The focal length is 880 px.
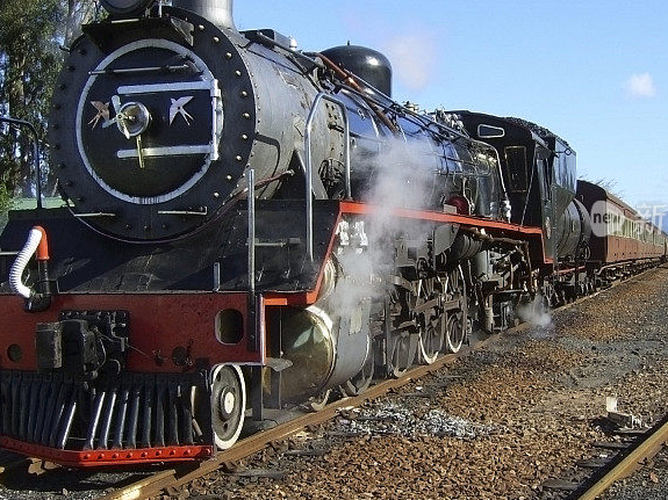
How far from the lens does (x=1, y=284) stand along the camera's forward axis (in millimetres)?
6633

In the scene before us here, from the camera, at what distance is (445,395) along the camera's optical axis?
830cm

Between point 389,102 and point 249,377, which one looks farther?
point 389,102

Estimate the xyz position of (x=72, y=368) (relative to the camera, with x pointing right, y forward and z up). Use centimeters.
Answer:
(-164, 570, -74)

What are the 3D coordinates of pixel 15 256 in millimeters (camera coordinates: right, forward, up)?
(-2329, 6623, -48)

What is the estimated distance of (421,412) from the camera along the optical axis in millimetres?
7541

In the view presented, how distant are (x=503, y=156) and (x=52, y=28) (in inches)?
577

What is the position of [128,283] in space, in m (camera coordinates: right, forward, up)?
(-1.42, 6.23, -0.23)

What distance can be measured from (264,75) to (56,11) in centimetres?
1874

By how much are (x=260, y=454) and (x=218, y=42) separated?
9.53 feet

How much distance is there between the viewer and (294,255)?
5.91 metres

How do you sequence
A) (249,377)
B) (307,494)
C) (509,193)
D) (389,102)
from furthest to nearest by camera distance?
(509,193) > (389,102) > (249,377) > (307,494)

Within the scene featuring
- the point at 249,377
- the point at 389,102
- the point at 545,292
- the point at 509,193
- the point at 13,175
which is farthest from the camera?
the point at 13,175

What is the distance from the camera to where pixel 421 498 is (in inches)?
203

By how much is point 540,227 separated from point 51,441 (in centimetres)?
921

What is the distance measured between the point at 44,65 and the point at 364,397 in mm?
18736

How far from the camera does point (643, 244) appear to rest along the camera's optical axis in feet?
122

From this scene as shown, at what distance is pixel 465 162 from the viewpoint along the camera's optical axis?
11.0 m

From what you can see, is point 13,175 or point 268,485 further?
point 13,175

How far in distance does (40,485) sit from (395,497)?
2320 millimetres

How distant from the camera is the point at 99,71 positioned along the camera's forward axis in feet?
21.6

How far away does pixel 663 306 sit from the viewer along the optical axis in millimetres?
19088

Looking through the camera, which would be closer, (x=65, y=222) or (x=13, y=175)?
(x=65, y=222)
